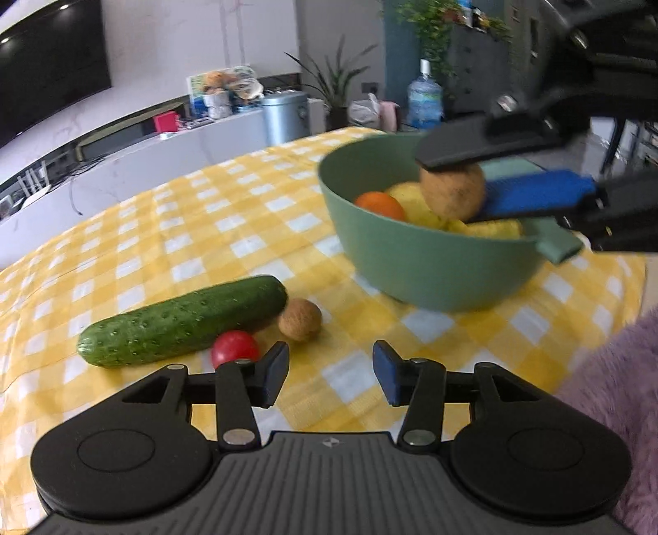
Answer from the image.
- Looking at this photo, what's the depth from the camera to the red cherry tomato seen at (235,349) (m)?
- About 0.166 m from the camera.
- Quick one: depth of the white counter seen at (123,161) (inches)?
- I'd estimate 47.6 in.
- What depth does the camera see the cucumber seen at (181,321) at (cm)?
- Around 16.9 cm.
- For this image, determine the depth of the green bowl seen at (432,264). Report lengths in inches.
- It's roughly 6.0 in from the lens.
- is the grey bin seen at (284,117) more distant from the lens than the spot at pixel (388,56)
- No
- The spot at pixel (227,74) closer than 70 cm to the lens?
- No
